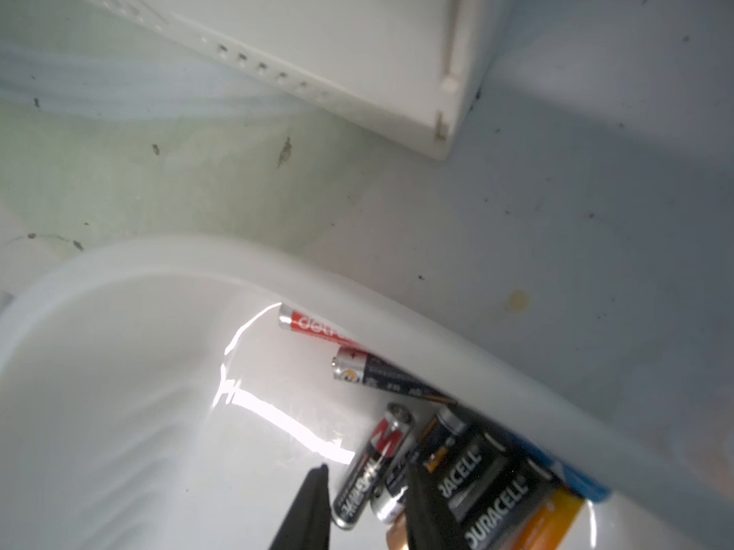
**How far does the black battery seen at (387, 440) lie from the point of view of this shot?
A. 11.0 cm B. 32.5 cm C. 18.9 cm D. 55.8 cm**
A

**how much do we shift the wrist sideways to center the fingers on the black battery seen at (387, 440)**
0.9 cm right.

